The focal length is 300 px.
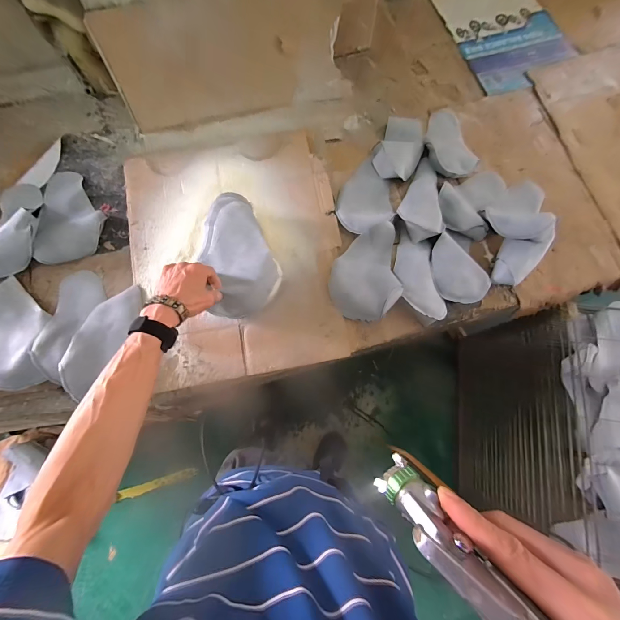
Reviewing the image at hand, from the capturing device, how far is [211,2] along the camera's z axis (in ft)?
2.27

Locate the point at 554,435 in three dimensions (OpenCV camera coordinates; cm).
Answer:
(67.1, 34.4, 81.9)

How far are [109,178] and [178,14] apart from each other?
16.58 inches

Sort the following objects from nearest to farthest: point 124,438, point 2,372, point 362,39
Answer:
1. point 124,438
2. point 2,372
3. point 362,39

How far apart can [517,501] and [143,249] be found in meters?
1.31

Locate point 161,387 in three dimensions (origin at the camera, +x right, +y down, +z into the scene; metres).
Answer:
(-0.336, 0.175, 0.674)

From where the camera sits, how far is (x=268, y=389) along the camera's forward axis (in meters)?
1.36

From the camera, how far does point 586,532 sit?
68.9 centimetres

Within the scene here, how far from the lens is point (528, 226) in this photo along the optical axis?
0.75 m

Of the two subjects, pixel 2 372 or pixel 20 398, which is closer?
pixel 2 372

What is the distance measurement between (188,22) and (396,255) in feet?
2.45

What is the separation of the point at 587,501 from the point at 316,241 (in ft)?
2.96

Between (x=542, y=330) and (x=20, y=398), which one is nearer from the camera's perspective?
(x=20, y=398)

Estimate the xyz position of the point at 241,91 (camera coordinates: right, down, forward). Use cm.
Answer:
(-19.3, -61.6, 84.3)

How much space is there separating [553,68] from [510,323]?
2.897ft

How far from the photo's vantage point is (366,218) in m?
0.75

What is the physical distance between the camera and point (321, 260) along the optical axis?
2.445 ft

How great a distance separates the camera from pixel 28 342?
2.138 feet

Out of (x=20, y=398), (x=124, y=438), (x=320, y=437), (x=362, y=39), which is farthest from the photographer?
(x=320, y=437)

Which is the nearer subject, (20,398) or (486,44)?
(20,398)

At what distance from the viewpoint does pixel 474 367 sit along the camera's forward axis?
121.0 centimetres

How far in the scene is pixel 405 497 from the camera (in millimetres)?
222

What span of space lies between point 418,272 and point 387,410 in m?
0.90
